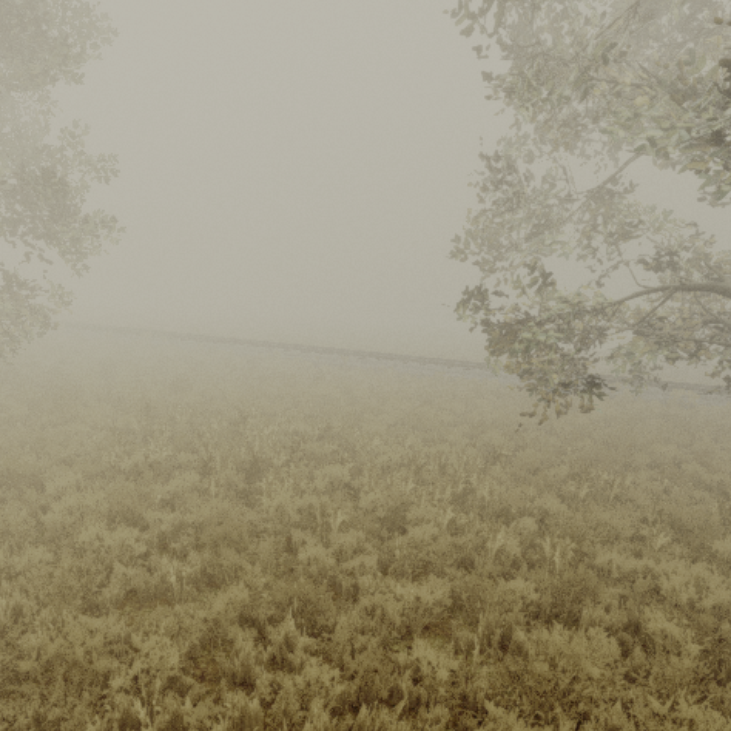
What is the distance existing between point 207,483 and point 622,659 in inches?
241

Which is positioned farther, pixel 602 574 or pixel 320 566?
pixel 602 574

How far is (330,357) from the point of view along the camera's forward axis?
25.9 m

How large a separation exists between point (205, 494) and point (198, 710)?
4624mm

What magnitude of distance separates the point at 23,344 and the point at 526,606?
2520cm

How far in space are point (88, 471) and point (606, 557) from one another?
8.23 m

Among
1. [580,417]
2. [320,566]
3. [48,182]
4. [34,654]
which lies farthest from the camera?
[580,417]

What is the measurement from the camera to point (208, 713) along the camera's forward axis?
3.79m

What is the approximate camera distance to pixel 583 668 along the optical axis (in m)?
4.38

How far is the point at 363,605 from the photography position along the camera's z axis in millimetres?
5291

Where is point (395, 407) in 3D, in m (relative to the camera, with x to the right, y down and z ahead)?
(0.93, 1.42, 15.92)

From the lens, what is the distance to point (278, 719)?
13.6 feet

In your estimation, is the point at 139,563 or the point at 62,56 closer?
the point at 139,563

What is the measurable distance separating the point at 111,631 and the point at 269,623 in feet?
5.38

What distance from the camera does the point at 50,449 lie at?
921 centimetres

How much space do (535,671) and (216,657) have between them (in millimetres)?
2892

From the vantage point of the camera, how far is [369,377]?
21.1 m

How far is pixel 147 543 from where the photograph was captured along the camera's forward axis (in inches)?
252

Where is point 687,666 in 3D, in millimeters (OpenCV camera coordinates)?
(2894, 2739, 4453)

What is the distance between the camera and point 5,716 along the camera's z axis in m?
3.49

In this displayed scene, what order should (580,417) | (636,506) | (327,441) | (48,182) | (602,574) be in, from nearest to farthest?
(602,574) < (636,506) < (327,441) < (48,182) < (580,417)

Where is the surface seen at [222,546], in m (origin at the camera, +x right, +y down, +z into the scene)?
(-1.89, 2.40, 6.25)

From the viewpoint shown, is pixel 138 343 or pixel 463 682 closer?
pixel 463 682
